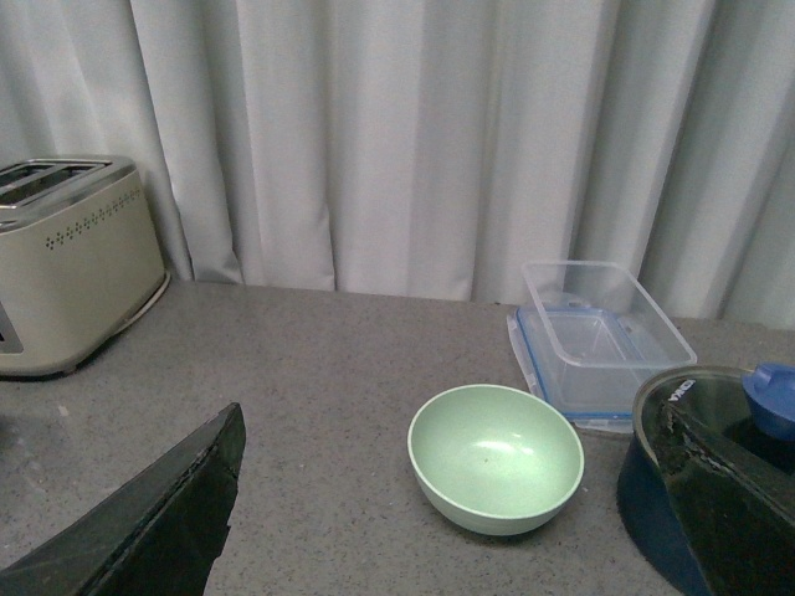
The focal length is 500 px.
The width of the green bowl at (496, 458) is 0.133 m.
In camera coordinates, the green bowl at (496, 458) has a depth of 0.433 m.
